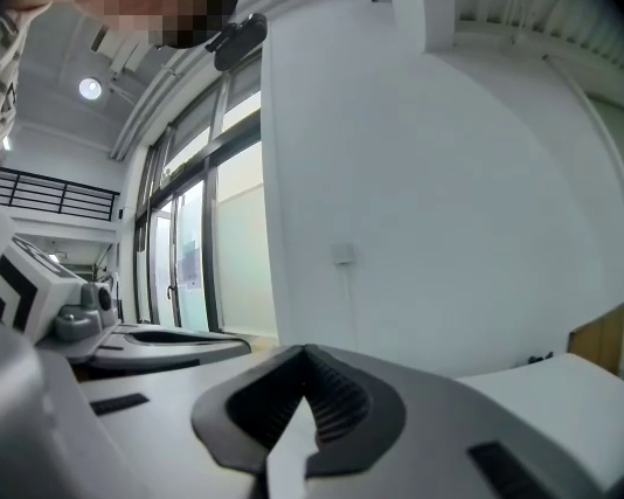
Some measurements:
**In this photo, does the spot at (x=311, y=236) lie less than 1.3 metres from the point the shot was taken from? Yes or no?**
yes

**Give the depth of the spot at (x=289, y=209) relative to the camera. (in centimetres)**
Depth: 84.5 centimetres.

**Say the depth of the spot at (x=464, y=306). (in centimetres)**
Looks like 51.6 centimetres.

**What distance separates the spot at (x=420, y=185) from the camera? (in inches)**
The camera is 24.5 inches from the spot at (x=420, y=185).

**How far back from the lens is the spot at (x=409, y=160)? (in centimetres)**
The spot at (x=409, y=160) sits about 64.4 centimetres away.

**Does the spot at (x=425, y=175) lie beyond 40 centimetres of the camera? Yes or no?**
yes

